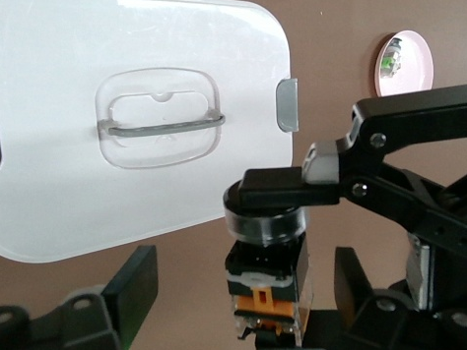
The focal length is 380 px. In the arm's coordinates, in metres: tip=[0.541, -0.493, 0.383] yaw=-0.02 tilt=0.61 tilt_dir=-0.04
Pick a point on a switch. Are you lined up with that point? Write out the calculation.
Switch: pixel (268, 282)
Where the gripper would land if it went straight down: (245, 274)
Gap right in the picture ≈ -0.002 m
Gap up in the picture ≈ 0.006 m (measured parallel to the ground, though from here the point appears below the landing spot)
Picture right, in the arm's axes = (cos(yaw), sin(yaw)) = (cos(-0.02), sin(-0.02)) = (1.000, -0.020)
Picture up, in the arm's axes = (-sin(yaw), cos(yaw)) = (0.020, 1.000)
Move = gap right · picture right + gap up · picture up = -0.002 · (1.000, -0.020) + 0.006 · (0.020, 1.000) = (-0.002, 0.006) m
Target = tip + move = (0.541, -0.493) + (-0.002, 0.006) = (0.539, -0.487) m
Distance to move = √((-0.002)² + 0.006²) = 0.006 m
Lined up (within 0.02 m)? 0.006 < 0.02, so yes
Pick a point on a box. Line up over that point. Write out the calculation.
Box: pixel (99, 87)
Where the gripper would land if it went straight down: (245, 274)
Gap right in the picture ≈ -0.010 m
Gap up in the picture ≈ 0.085 m
Picture right, in the arm's axes = (cos(yaw), sin(yaw)) = (cos(-0.02), sin(-0.02)) = (1.000, -0.020)
Picture up, in the arm's axes = (-sin(yaw), cos(yaw)) = (0.020, 1.000)
Move = gap right · picture right + gap up · picture up = -0.010 · (1.000, -0.020) + 0.085 · (0.020, 1.000) = (-0.008, 0.085) m
Target = tip + move = (0.541, -0.493) + (-0.008, 0.085) = (0.533, -0.408) m
Distance to move = √((-0.008)² + 0.085²) = 0.085 m
Already lined up (within 0.02 m)? 0.085 ≥ 0.02, so no
